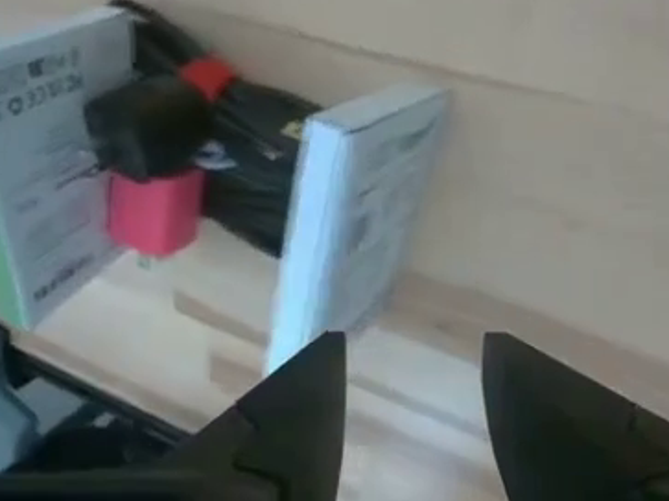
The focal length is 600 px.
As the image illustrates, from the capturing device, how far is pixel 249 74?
0.931ft

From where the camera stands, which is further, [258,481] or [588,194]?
[588,194]

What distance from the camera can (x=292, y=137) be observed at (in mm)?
259

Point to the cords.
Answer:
(251,115)

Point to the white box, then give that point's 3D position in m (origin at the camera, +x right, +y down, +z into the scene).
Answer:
[349,218], at (0.005, -0.011, 0.199)

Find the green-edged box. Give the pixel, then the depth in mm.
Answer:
[35,174], 234 mm

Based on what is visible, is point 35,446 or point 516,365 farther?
point 35,446

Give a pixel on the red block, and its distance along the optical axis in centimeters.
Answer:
(152,209), 26.7 centimeters

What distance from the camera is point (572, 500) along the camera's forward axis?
71 millimetres

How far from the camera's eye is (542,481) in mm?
79

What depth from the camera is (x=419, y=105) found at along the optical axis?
0.722 feet

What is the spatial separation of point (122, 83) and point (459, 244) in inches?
6.49

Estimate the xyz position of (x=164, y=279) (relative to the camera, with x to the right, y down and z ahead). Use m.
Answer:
(-0.102, 0.017, 0.367)

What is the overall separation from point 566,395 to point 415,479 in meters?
0.288

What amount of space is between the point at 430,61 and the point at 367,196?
2.94 inches

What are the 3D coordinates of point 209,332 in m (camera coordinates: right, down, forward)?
(-0.076, 0.050, 0.369)

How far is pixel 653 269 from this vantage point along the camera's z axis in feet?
0.778

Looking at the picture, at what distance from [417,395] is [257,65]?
0.606ft

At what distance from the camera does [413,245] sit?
281mm

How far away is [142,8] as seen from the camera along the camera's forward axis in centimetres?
27.9

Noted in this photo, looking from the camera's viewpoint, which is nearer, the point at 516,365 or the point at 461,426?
the point at 516,365
